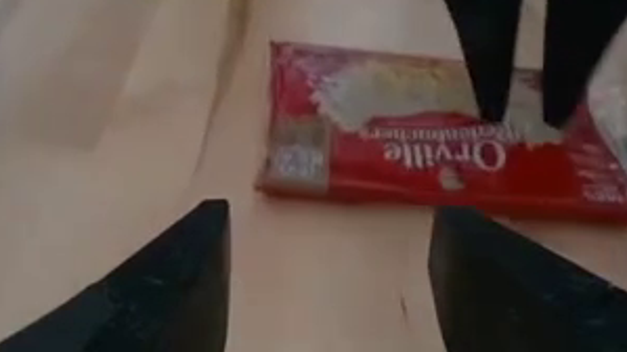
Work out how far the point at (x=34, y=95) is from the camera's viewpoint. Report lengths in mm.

323 mm

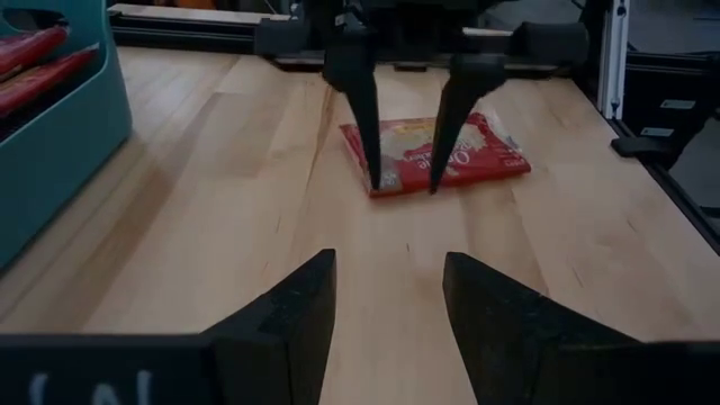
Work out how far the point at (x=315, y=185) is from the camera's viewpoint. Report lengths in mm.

325 mm

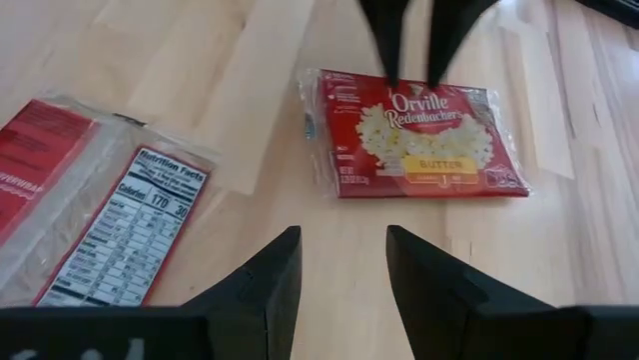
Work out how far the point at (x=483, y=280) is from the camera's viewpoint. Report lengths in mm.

68 mm

